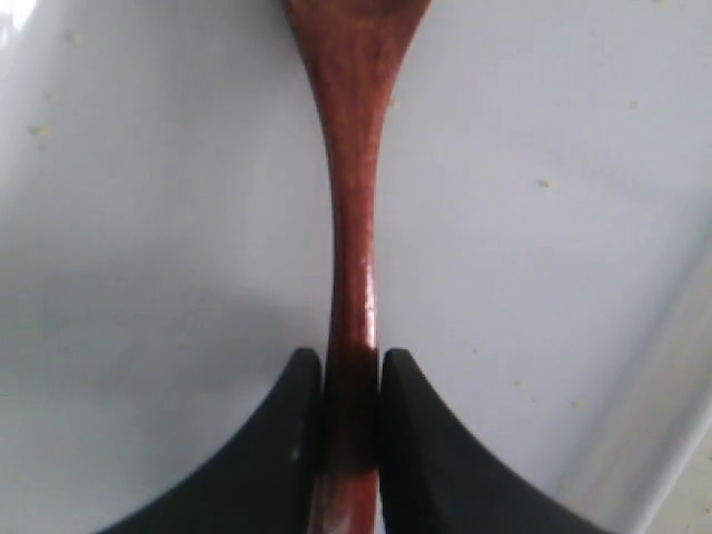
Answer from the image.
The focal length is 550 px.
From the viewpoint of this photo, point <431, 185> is 12.6 centimetres away.
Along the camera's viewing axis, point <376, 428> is 10.4 centimetres out.
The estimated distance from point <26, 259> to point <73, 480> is 5.4 centimetres.
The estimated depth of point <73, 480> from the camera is 12.9 centimetres.
